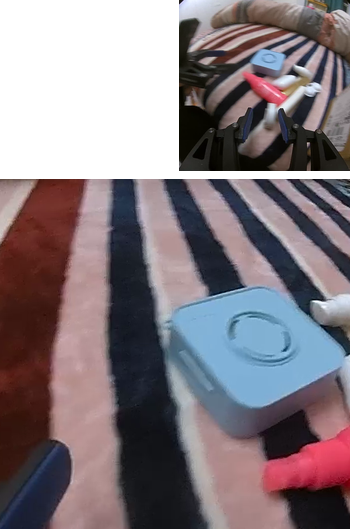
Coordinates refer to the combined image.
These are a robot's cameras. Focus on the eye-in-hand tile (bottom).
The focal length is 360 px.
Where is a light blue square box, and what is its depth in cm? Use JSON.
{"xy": [253, 357], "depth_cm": 18.3}
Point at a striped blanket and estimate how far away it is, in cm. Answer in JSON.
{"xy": [3, 352], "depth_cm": 18.6}
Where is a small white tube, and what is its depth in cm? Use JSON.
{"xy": [347, 308], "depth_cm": 25.3}
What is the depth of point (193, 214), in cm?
37.9
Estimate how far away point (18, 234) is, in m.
0.291
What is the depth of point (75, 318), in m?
0.220
